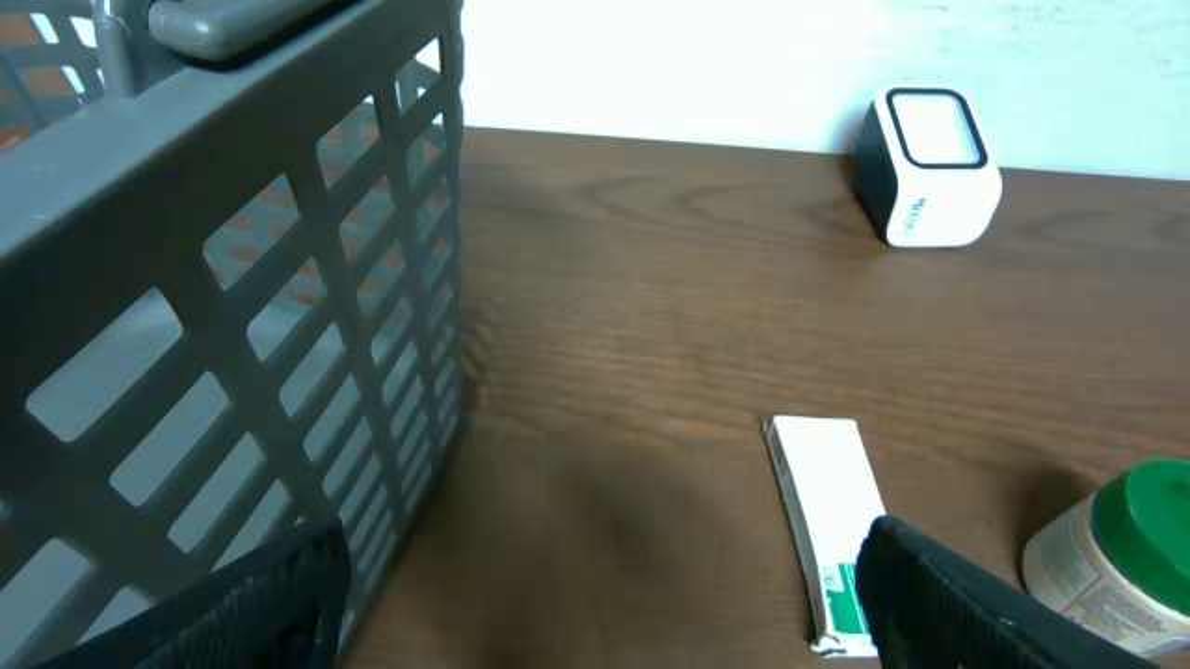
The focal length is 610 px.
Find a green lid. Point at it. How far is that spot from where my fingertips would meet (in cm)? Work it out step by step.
Where the fingertips would meet: pixel (593, 549), depth ≈ 9.5 cm
Green lid: pixel (1142, 502), depth ≈ 25.7 cm
Forward = object depth − fingertip depth = 25.7 − 9.5 = 16.2 cm
Right of the fingertips ≈ 23.5 cm
Down from the fingertips ≈ 3.8 cm
Total distance = √(forward² + right² + down²) = √(16.2² + 23.5² + 3.8²) = 28.8 cm
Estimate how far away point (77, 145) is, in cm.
7.4
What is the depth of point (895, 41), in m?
0.513
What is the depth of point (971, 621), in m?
0.067
